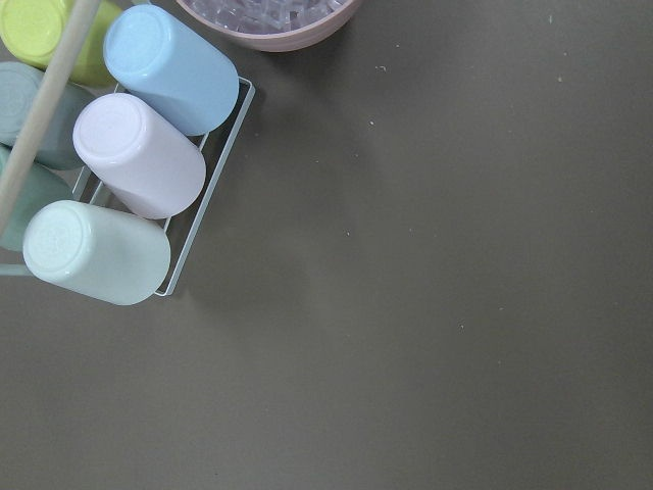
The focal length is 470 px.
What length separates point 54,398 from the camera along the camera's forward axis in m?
0.469

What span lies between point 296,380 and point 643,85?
0.424 metres

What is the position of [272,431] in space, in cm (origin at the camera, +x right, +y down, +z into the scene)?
(-5.1, 17.4, 45.1)

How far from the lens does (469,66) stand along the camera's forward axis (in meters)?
0.449

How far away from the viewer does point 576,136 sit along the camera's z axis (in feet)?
1.441

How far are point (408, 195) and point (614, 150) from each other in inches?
7.57

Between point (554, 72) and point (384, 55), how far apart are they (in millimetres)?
160

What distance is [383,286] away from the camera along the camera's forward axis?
0.448m

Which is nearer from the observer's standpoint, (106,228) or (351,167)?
(106,228)

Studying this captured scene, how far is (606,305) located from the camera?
1.413 feet

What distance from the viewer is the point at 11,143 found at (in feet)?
1.082

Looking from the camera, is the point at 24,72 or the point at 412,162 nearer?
the point at 24,72

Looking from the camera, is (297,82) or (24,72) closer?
(24,72)

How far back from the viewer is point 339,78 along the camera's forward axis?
459mm

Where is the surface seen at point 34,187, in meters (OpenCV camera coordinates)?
(-0.219, -0.045, 0.355)

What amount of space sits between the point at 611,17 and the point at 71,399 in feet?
2.081

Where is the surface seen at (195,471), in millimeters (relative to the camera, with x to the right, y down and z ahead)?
(-126, 215, 456)

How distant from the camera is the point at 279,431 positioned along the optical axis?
0.451m

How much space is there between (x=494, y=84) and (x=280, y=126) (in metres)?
0.207

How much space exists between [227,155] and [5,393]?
0.326m

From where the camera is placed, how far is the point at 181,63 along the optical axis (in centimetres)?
32.6
